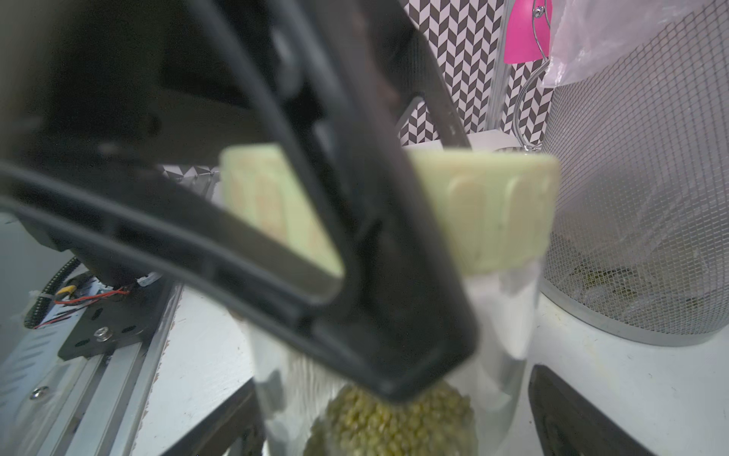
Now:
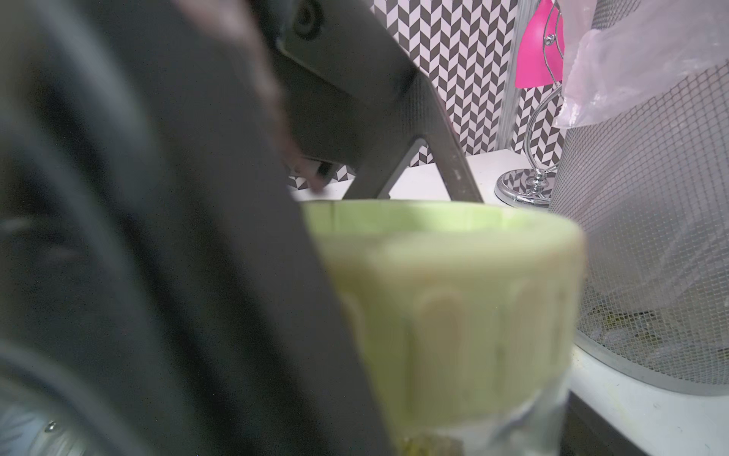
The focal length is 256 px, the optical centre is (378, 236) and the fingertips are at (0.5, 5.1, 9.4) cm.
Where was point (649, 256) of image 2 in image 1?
[626, 211]
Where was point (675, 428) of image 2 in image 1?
[645, 374]
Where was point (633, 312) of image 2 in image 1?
[611, 269]
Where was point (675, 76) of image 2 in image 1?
[655, 25]
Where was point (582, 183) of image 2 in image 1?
[566, 146]
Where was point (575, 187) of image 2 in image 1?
[560, 150]
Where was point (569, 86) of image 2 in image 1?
[556, 45]
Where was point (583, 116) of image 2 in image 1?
[568, 74]
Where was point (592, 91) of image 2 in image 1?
[577, 47]
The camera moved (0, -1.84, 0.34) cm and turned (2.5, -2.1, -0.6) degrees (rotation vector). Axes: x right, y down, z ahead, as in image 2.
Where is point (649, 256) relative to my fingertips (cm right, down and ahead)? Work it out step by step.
In image 1: (626, 211)
Lens distortion: small, but non-square pixels can throw off triangulation
Estimated depth ≈ 16.3 cm
Right of the camera ≈ 17.2 cm
Down from the camera ≈ 1.1 cm
From the fingertips = (right, down, depth) - fingertips = (17.2, 1.1, 16.3) - (0.5, 5.1, 9.4) = (16.7, -4.0, 6.9) cm
Is that point where the fingertips would close? no
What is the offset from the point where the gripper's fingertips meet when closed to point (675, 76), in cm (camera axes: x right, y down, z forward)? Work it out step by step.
In image 1: (655, 25)
Lens distortion: small, but non-square pixels can throw off triangulation
Estimated depth ≈ 11.9 cm
Right of the camera ≈ 13.8 cm
Down from the camera ≈ -7.0 cm
From the fingertips = (right, down, depth) - fingertips = (13.8, -7.0, 11.9) - (0.5, 5.1, 9.4) = (13.3, -12.1, 2.5) cm
Is that point where the fingertips would close? no
